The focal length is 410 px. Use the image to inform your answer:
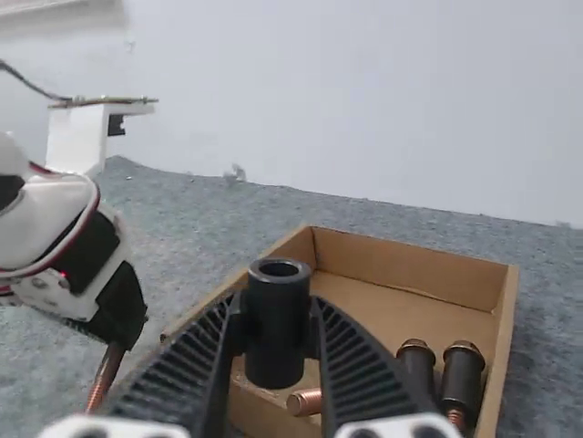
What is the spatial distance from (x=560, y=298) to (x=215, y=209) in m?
0.336

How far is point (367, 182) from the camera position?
0.452 m

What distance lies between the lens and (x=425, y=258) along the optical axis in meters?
0.273

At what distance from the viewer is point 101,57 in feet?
1.900

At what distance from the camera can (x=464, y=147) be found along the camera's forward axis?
1.275 feet

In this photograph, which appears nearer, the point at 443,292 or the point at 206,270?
the point at 443,292

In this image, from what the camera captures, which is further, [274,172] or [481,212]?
[274,172]

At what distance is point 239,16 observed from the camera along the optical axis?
0.450m

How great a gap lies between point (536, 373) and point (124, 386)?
22.1 centimetres

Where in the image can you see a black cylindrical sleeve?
[275, 329]

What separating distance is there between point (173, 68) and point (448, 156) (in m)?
0.354

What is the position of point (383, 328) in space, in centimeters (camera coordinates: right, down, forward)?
(5.2, 6.8, 25.9)

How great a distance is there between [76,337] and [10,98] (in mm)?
606

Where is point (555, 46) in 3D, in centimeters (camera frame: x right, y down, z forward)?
(20.3, -13.7, 32.6)

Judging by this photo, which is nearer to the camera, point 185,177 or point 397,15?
point 397,15

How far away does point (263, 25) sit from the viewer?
439 millimetres

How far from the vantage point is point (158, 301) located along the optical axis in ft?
1.020

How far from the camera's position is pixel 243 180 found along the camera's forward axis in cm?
53.9
